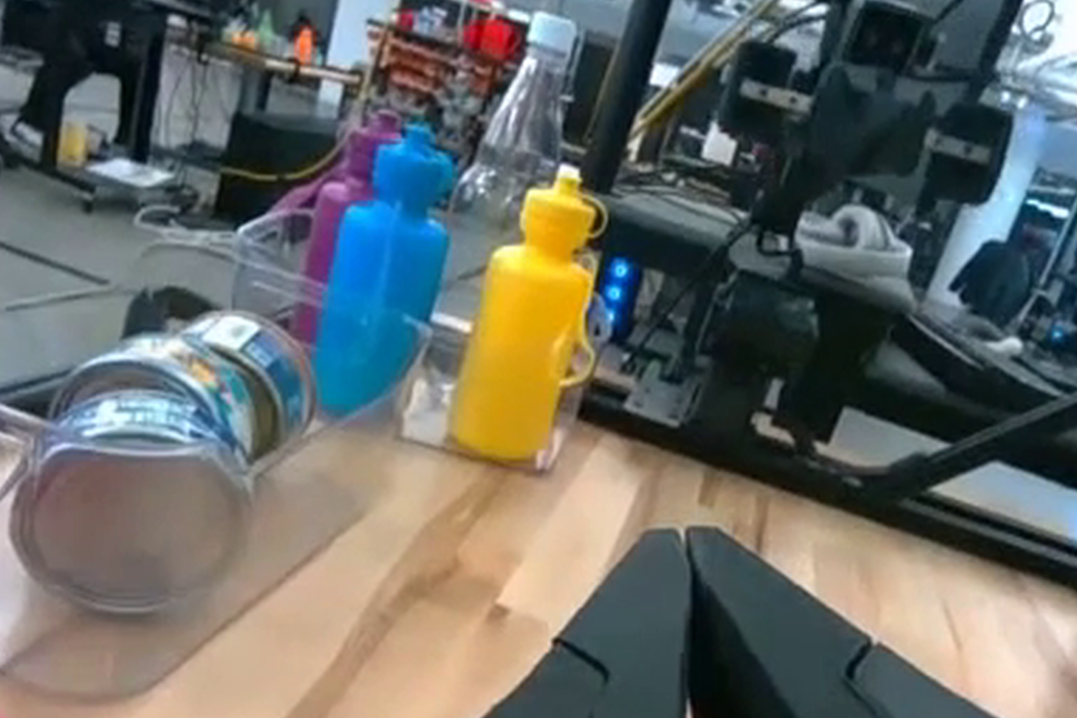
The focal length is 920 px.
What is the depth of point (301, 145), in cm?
466.7
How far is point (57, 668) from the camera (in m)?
0.332
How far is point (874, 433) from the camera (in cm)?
108.8
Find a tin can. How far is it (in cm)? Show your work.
Pixel: (131, 496)
Edges: (74, 602), (195, 408)
Size in the image = sqrt((195 - 74)^2 + (602 - 408)^2) = 229 px
True size ≈ 9.0 cm
Depth = focal length * true size / size in the image = 920 * 9.0 / 229 = 36.2 cm
